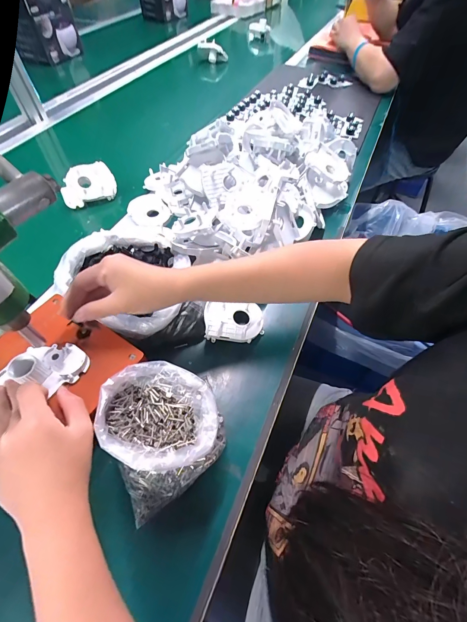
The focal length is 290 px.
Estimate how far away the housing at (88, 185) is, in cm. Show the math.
Opposite edges: (60, 191), (114, 177)
Actual size ≈ 10.9 cm
Apparent size = √((114 − 60)² + (191 − 177)²) = 56 px
Distance from the camera = focal length × actual size / apparent size = 290 × 10.9 / 56 = 56.4 cm
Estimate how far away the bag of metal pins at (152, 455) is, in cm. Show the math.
Opposite edges: (128, 366), (184, 492)
Actual size ≈ 14.1 cm
Apparent size = √((184 − 128)² + (492 − 366)²) = 138 px
Distance from the camera = focal length × actual size / apparent size = 290 × 14.1 / 138 = 29.6 cm
